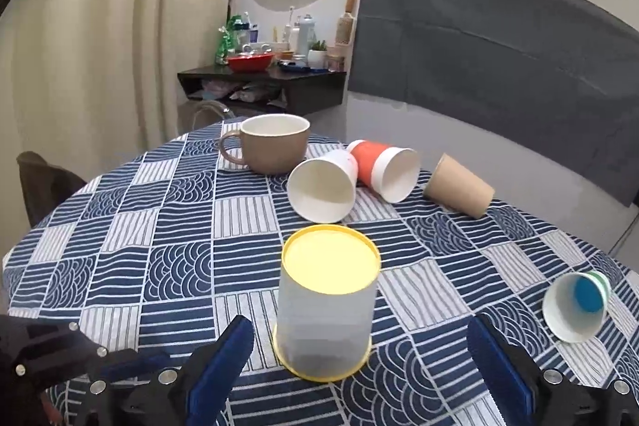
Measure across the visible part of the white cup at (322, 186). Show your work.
True size ≈ 7.6 cm
Edges: (286, 186), (356, 186)
Size in the image = 356 - 286 = 70 px
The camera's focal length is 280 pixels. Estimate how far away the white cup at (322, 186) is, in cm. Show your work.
Depth = focal length · true size / size in the image = 280 · 7.6 / 70 = 30.4 cm
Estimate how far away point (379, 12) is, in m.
0.736
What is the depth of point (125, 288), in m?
0.197
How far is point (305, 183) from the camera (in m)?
0.302
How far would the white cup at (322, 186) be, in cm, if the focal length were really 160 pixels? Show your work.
Depth = focal length · true size / size in the image = 160 · 7.6 / 70 = 17.4 cm
